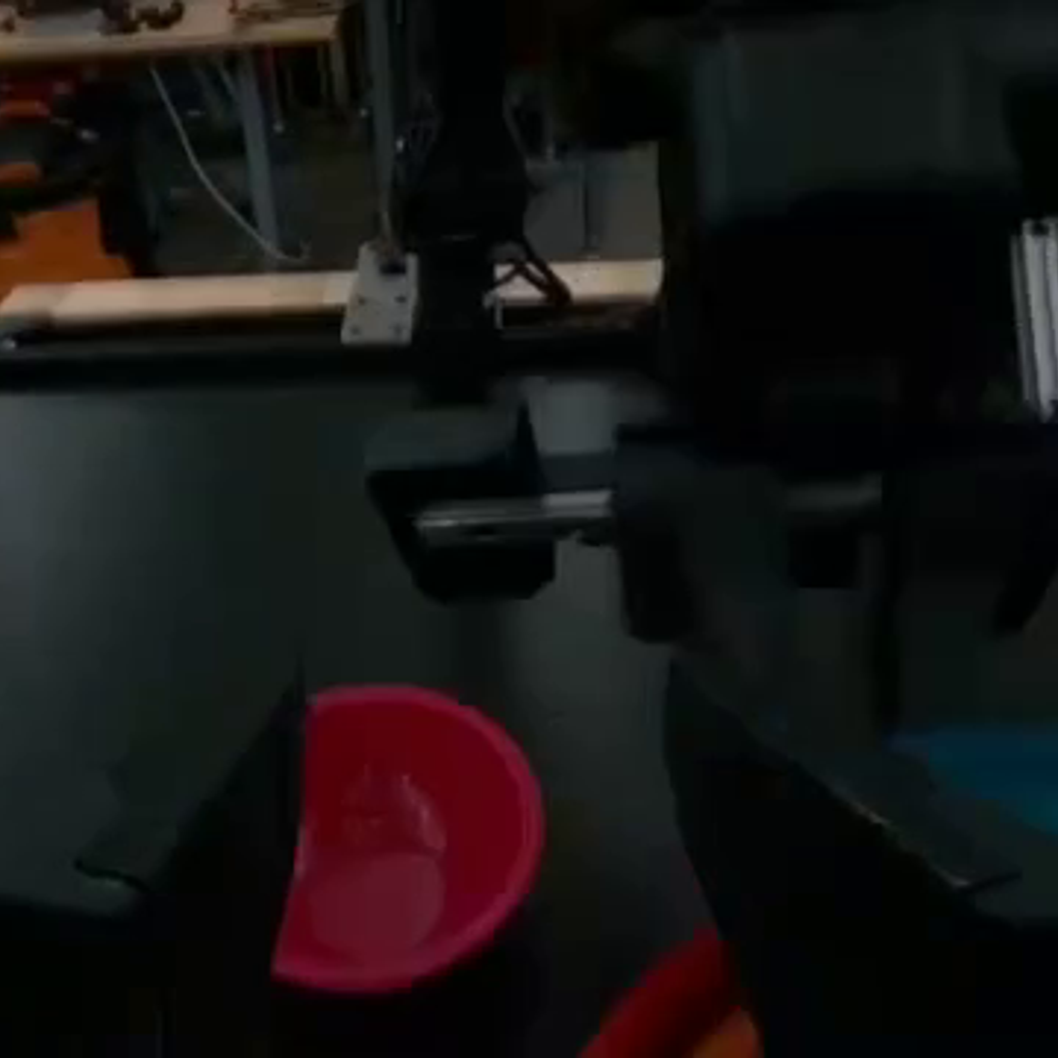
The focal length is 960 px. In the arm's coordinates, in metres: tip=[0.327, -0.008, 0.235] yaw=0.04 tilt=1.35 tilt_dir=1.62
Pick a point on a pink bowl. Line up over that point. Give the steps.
Pink bowl: pixel (398, 839)
Going straight down, the gripper lands: below the picture
Gap right in the picture ≈ -0.029 m
Gap up in the picture ≈ 0.163 m
Picture right, in the arm's axes = (cos(yaw), sin(yaw)) = (cos(0.04), sin(0.04)) = (0.999, 0.040)
Picture up, in the arm's axes = (-sin(yaw), cos(yaw)) = (-0.040, 0.999)
Move = gap right × picture right + gap up × picture up = -0.029 × (0.999, 0.040) + 0.163 × (-0.040, 0.999) = (-0.035, 0.162) m
New position = tip + move = (0.327, -0.008) + (-0.035, 0.162) = (0.292, 0.154) m
Length of the move = √((-0.035)² + 0.162²) = 0.166 m
Already lined up (within 0.02 m)? 0.166 ≥ 0.02, so no
